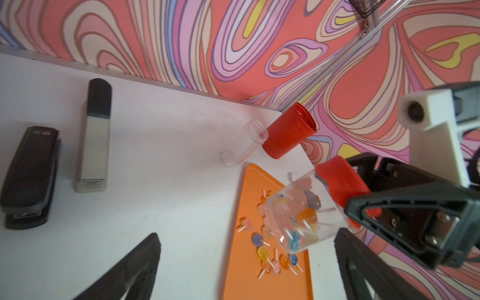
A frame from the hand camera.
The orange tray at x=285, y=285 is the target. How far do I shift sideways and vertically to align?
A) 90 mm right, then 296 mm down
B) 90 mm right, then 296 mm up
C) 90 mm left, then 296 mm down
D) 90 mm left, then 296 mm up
A)

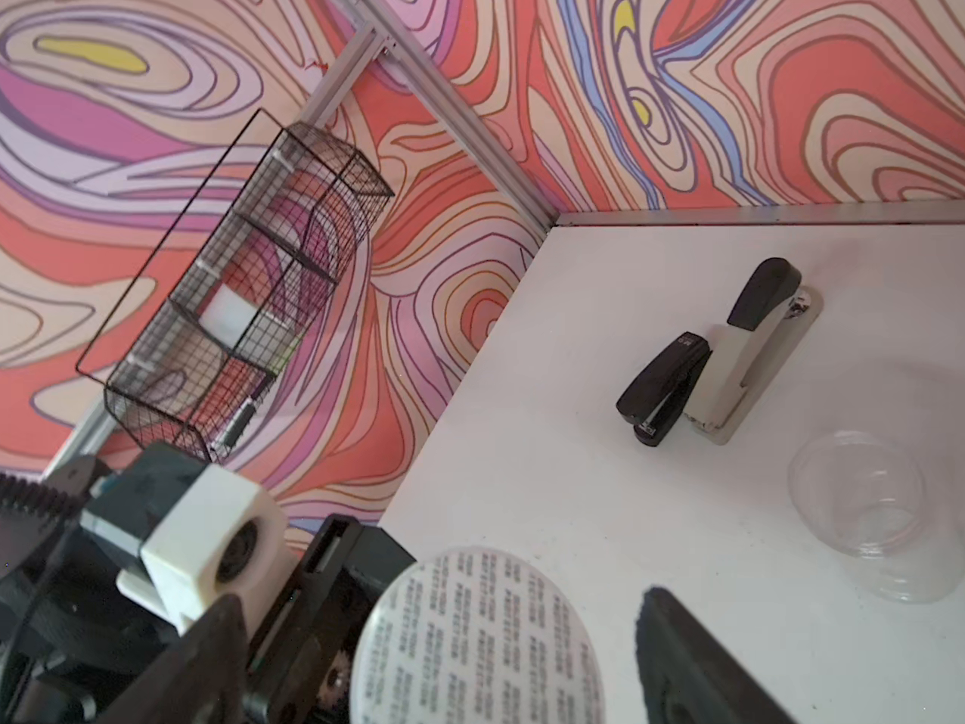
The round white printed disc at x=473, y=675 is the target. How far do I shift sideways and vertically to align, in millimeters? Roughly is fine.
5 mm right, then 17 mm down

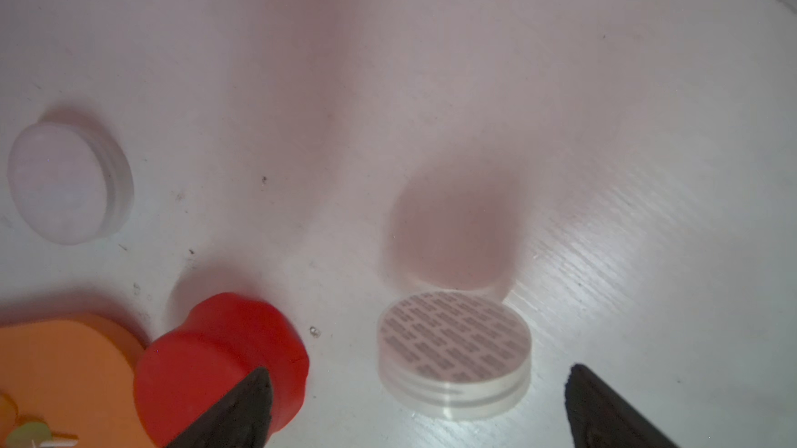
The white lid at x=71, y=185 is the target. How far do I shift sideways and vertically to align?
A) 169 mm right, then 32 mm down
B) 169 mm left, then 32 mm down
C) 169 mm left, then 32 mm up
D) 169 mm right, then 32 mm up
C)

